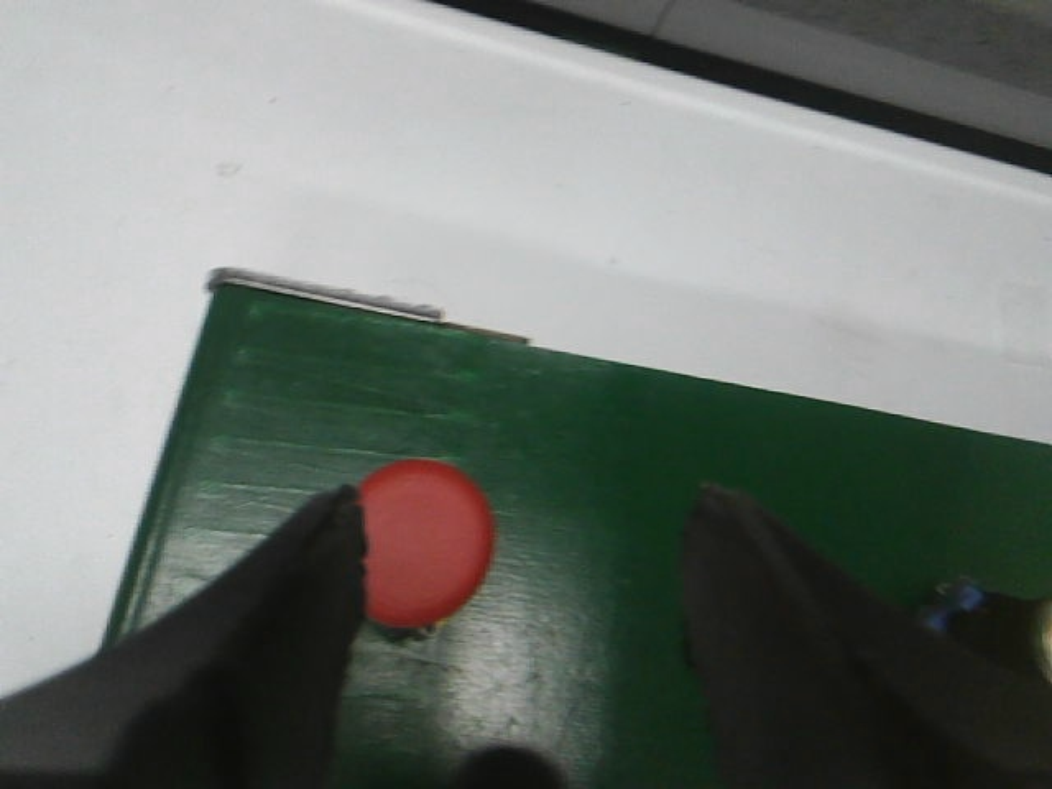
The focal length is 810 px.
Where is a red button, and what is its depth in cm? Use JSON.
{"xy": [429, 518], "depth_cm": 20.9}
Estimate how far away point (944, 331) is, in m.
0.413
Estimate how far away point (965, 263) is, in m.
0.430
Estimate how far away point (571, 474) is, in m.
0.277
